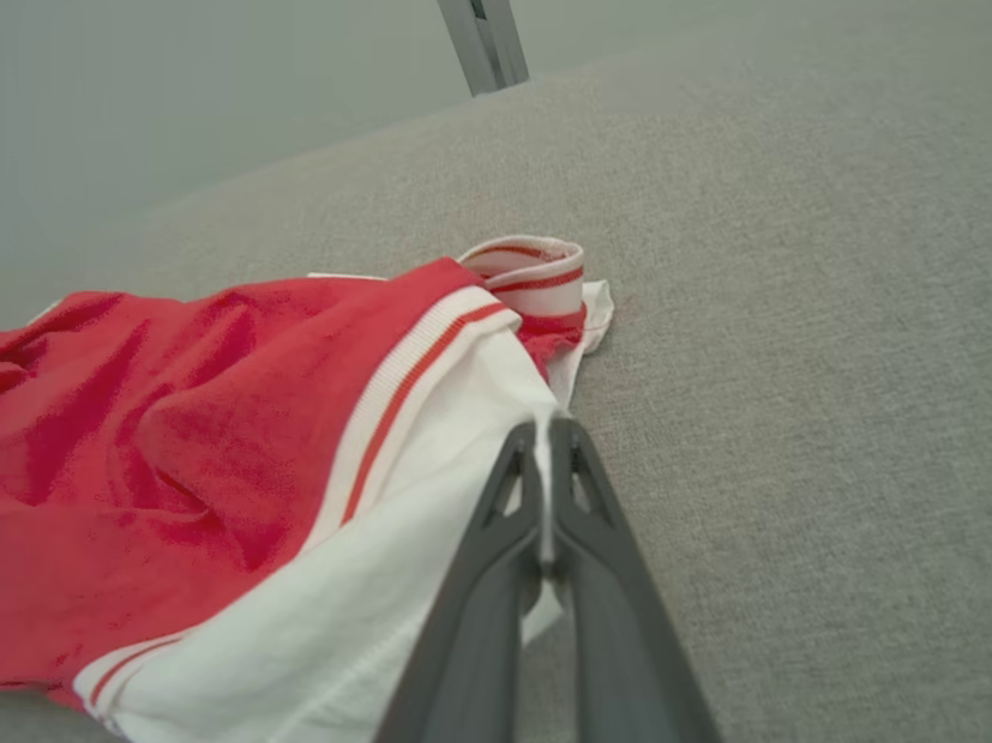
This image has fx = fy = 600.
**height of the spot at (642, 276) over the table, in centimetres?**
0.0 cm

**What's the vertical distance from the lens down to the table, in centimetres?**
15.9 cm

